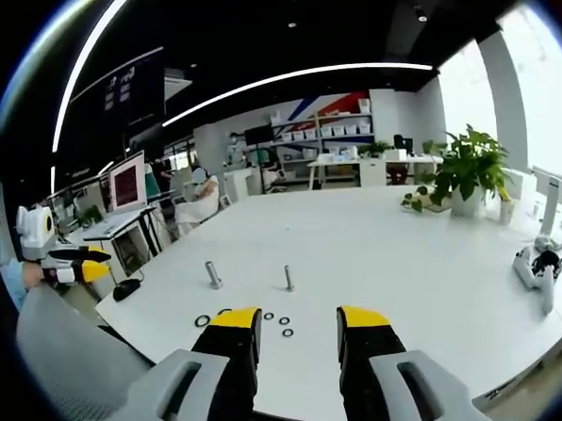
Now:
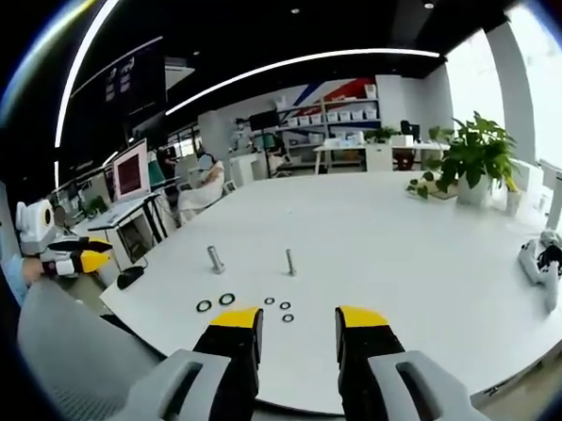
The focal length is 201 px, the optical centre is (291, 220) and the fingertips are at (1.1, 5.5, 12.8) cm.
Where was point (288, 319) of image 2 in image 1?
[288, 334]
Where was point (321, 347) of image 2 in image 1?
[320, 358]
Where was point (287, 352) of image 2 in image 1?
[286, 365]
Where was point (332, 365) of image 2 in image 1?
[332, 372]
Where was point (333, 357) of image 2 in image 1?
[334, 361]
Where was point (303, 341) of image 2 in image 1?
[302, 353]
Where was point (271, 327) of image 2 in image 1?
[269, 341]
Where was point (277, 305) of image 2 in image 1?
[276, 320]
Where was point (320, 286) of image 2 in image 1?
[318, 298]
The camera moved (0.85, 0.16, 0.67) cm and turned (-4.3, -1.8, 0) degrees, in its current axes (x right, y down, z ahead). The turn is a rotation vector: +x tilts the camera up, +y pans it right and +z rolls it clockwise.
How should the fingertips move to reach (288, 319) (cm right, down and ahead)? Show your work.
Match in image 1: (288, 334)
Lens distortion: too large to triangulate
Depth by eye ~ 30.4 cm
Right of the camera ~ -0.4 cm
Down from the camera ~ 16.5 cm
Offset = (right, down, depth) - fingertips = (-0.4, 16.5, 30.4) - (1.1, 5.5, 12.8) = (-1.5, 11.0, 17.6) cm
If I closed now, would that point be between the fingertips? no
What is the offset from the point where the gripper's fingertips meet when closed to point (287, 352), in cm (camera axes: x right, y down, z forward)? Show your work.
Match in image 1: (286, 365)
Lens distortion: too large to triangulate
Depth by eye ~ 24.5 cm
Right of the camera ~ -0.7 cm
Down from the camera ~ 19.2 cm
Offset = (right, down, depth) - fingertips = (-0.7, 19.2, 24.5) - (1.1, 5.5, 12.8) = (-1.8, 13.7, 11.7) cm
If I closed now, would that point be between the fingertips? no
